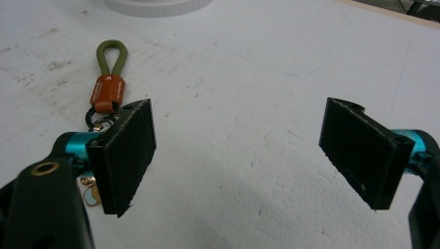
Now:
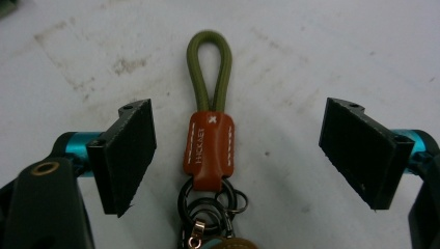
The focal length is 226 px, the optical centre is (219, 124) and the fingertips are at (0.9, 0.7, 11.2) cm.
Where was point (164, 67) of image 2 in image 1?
[84, 63]
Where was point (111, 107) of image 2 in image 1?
[45, 87]
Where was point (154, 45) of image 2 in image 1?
[77, 53]
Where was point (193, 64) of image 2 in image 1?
[101, 59]
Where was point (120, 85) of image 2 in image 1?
[53, 75]
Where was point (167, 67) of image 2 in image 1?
[86, 63]
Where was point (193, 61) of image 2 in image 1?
[101, 57]
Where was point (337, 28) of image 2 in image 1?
[197, 33]
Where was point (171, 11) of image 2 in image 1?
[89, 35]
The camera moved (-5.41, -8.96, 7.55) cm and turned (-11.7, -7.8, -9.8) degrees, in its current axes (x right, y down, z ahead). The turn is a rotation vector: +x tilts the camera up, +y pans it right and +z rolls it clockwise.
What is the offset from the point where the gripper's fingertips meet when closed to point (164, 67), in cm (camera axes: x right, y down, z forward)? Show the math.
Match in image 1: (84, 63)
Lens distortion: small
Without the rotation = (84, 63) rotated by (11.7, 7.8, 9.8) degrees = (129, -5)
Parallax in y = -5 - 67 = -72 px
Pixels from centre = -5 - 124 = -129 px
Depth = (focal length * move down - pixels from centre * move ahead) / parallax = (226 * (-8.96) - (-129) * 7.55) / (-72) = (-2024.96 - (-973.95)) / (-72) = -1051.01 / (-72) = 14.6 cm
Right of the camera = (x - centre x) * depth / focal length = (164 - 219) * 14.6 / 226 = -3.6 cm
Down from the camera = (y - centre y) * depth / focal length = (67 - 124) * 14.6 / 226 = -3.7 cm
Offset = (right, down, depth) - fingertips = (-3.6, -3.7, 14.6) - (0.9, 0.7, 11.2) = (-4.5, -4.4, 3.4) cm
Is that point where the fingertips would close? no
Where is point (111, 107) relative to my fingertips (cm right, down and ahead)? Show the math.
Match in image 1: (45, 87)
Lens distortion: small
Without the rotation = (45, 87) rotated by (11.7, 7.8, 9.8) degrees = (92, 16)
Parallax in y = 16 - 107 = -91 px
Pixels from centre = 16 - 124 = -108 px
Depth = (focal length * move down - pixels from centre * move ahead) / parallax = (226 * (-8.96) - (-108) * 7.55) / (-91) = (-2024.96 - (-815.4)) / (-91) = -1209.56 / (-91) = 13.3 cm
Right of the camera = (x - centre x) * depth / focal length = (111 - 219) * 13.3 / 226 = -6.4 cm
Down from the camera = (y - centre y) * depth / focal length = (107 - 124) * 13.3 / 226 = -1.0 cm
Offset = (right, down, depth) - fingertips = (-6.4, -1.0, 13.3) - (0.9, 0.7, 11.2) = (-7.3, -1.7, 2.1) cm
Is that point where the fingertips would close? no
